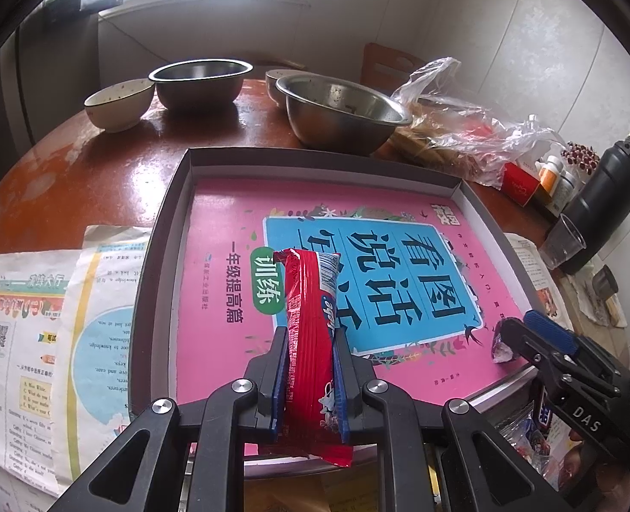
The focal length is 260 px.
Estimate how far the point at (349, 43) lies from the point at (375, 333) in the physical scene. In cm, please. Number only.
131.5
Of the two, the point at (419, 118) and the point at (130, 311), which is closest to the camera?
point at (130, 311)
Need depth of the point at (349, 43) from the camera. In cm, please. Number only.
94.1
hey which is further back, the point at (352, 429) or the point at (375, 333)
point at (375, 333)
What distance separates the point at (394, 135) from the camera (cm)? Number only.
34.2
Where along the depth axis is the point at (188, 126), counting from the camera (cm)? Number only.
30.1
